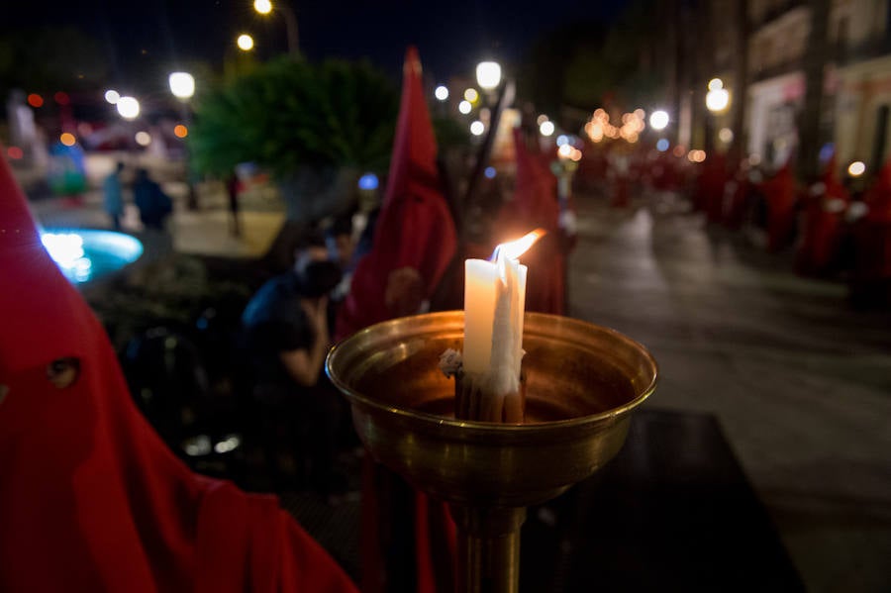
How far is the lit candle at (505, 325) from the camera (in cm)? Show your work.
Edge pixels: (506, 241), (485, 421)
Actual size ≈ 20.3 cm
Apparent size = √((506 - 485)² + (421 - 241)²) = 181 px
Focal length ≈ 610 px
Distance = focal length × actual size / apparent size = 610 × 20.3 / 181 = 68.4 cm
